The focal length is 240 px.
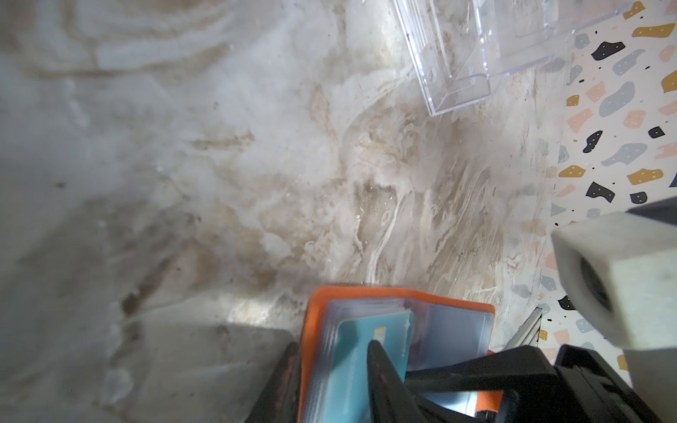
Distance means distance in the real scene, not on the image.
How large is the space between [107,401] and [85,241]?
0.039 meters

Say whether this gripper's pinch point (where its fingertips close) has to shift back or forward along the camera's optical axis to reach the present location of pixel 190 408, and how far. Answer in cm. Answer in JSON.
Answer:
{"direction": "back", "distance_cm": 2.0}

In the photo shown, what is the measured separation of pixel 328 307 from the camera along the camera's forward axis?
0.100 m

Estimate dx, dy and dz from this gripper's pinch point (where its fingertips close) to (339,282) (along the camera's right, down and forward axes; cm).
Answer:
(0.3, -2.5, 1.6)

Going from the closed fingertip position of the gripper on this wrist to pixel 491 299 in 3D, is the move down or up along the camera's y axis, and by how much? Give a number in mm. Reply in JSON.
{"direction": "down", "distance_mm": 32}

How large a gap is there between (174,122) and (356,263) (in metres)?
0.087

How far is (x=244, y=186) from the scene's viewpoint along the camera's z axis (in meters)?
0.077

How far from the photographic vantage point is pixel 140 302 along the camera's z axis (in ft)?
0.206

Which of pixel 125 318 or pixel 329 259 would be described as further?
pixel 329 259

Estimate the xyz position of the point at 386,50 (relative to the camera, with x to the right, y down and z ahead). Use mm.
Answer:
(26, -77, 115)

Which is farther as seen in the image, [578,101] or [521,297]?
[578,101]

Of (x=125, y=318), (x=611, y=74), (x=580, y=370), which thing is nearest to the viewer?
(x=125, y=318)

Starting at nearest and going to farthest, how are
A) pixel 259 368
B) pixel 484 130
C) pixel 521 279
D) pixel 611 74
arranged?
pixel 259 368 → pixel 484 130 → pixel 521 279 → pixel 611 74

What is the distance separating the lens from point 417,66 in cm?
13.1

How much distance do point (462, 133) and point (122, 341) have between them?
0.696 ft

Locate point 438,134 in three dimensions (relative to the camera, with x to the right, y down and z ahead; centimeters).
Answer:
(6.8, -5.4, 15.5)

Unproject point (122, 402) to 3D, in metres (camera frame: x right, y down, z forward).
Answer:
(-0.056, 0.044, 0.063)

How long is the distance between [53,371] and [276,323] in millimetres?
56

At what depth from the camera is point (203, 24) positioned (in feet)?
0.215

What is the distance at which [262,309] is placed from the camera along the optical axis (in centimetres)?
8.6

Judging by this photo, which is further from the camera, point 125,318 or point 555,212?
point 555,212

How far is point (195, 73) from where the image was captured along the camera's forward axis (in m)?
0.065

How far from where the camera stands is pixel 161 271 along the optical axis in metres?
0.065

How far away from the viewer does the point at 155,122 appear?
0.200 ft

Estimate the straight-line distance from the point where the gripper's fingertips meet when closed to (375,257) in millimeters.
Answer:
52

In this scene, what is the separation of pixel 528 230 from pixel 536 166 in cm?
9.2

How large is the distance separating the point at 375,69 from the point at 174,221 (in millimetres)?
103
